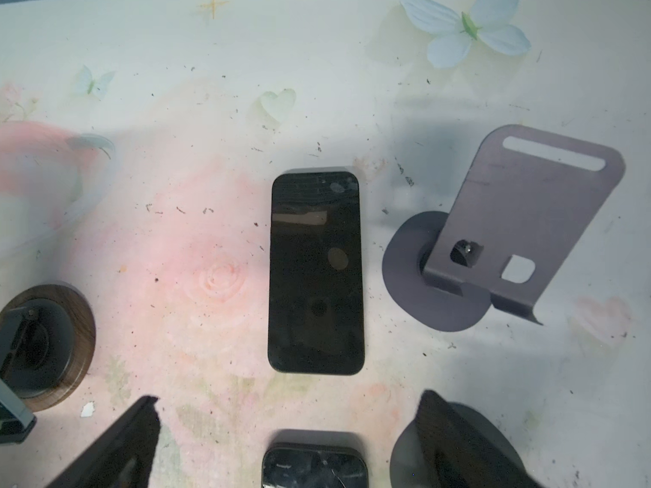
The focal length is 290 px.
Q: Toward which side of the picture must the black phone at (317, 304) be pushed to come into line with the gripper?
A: left
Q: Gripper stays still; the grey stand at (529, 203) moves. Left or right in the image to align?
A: left
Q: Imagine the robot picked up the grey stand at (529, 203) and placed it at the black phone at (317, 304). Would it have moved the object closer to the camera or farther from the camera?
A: farther
